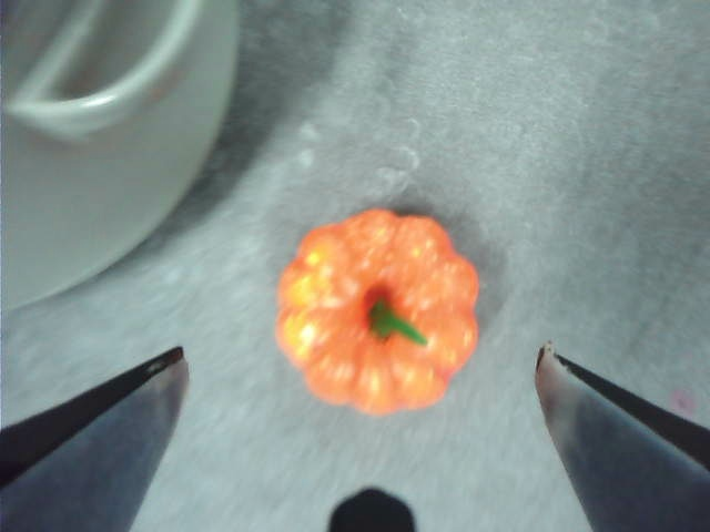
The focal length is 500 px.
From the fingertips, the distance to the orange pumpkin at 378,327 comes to 5.0 centimeters.
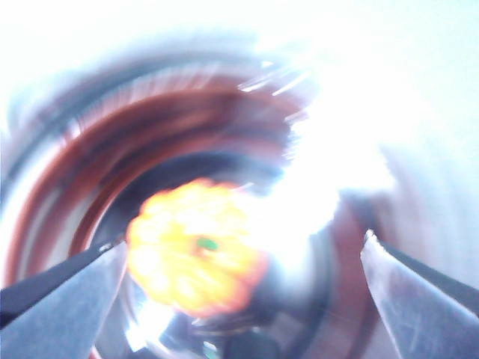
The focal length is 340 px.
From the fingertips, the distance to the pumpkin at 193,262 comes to 7.4 centimeters.
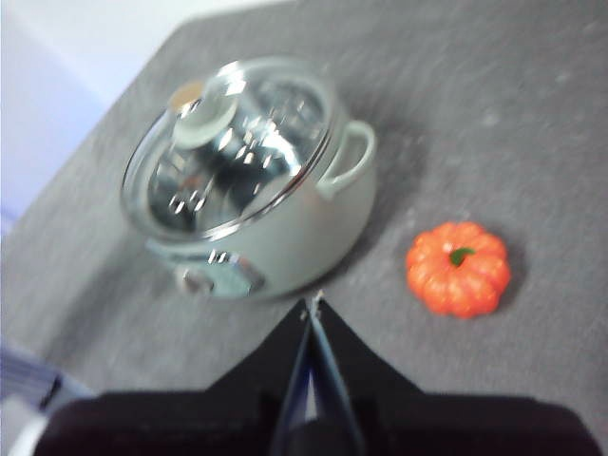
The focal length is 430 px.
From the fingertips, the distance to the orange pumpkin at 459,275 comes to 23.5 centimeters.
